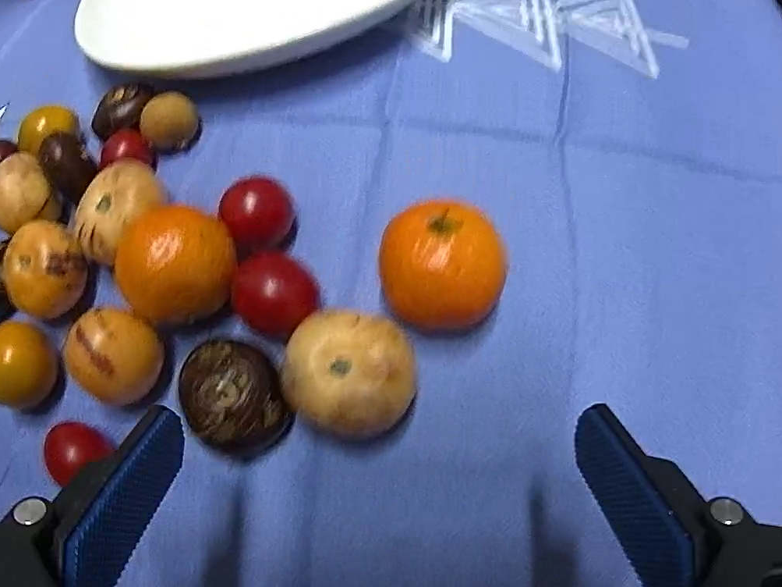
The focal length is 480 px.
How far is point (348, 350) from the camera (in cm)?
14.9
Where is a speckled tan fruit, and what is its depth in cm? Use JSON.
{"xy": [114, 356], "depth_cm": 14.9}
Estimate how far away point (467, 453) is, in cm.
15.9
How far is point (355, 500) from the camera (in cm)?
15.6
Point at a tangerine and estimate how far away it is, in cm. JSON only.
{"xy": [444, 254], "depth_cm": 15.1}
